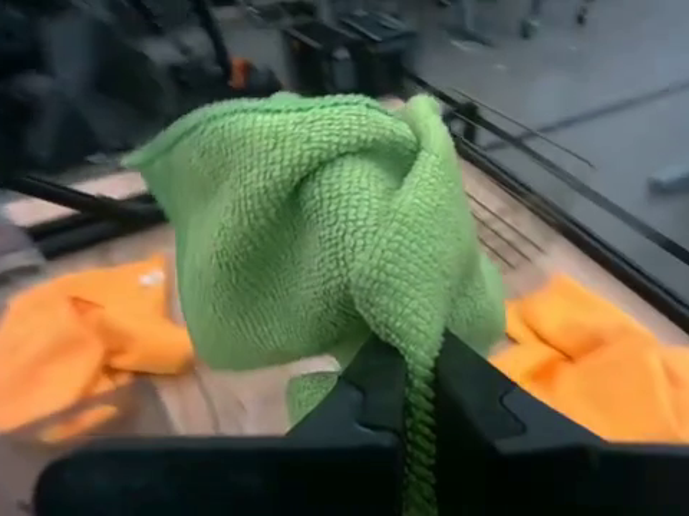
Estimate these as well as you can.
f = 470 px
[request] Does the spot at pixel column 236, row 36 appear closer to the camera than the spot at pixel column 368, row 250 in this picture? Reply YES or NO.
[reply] NO
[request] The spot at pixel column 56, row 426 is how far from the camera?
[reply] approx. 38.4 centimetres
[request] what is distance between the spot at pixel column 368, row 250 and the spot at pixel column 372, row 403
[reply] approx. 3.8 centimetres
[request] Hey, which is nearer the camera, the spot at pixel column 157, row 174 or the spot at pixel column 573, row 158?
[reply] the spot at pixel column 157, row 174
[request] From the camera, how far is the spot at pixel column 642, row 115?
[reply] approx. 246.2 centimetres
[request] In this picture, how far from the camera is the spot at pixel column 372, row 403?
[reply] approx. 6.6 centimetres
